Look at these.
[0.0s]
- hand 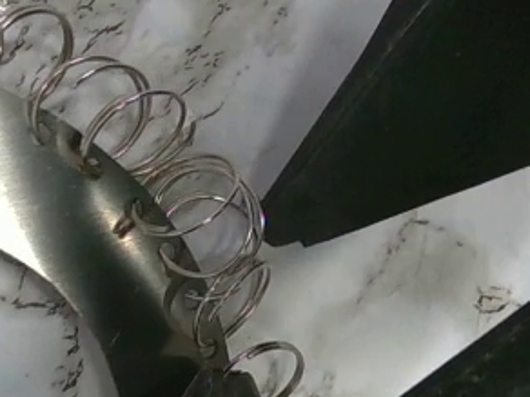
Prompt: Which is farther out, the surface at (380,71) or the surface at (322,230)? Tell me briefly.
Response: The surface at (322,230).

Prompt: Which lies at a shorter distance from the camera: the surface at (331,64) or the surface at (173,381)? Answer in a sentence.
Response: The surface at (173,381) is closer.

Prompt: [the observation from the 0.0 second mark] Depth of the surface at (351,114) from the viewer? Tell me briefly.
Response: About 12.8 cm.

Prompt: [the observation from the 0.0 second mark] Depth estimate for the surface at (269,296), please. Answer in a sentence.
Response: The surface at (269,296) sits about 16.3 cm away.

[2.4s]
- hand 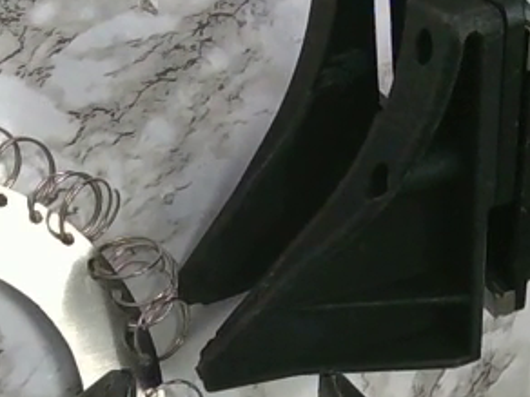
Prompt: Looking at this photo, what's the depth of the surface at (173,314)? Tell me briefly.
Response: 24.1 cm from the camera.

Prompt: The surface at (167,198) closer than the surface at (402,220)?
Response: no

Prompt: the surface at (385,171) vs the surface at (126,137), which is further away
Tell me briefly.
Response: The surface at (126,137), I'd say.

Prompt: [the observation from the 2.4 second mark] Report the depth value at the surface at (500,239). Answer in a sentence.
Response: The surface at (500,239) sits about 19.8 cm away.

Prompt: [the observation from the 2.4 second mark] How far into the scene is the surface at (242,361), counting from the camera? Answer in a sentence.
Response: I'd estimate 20.0 cm.

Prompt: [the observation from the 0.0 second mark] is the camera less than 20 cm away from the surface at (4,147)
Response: yes

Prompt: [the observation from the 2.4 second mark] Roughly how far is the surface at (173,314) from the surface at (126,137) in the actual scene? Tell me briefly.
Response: Approximately 6.3 cm.

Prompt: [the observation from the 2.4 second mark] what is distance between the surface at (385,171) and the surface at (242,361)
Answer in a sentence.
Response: It's about 6.8 cm.

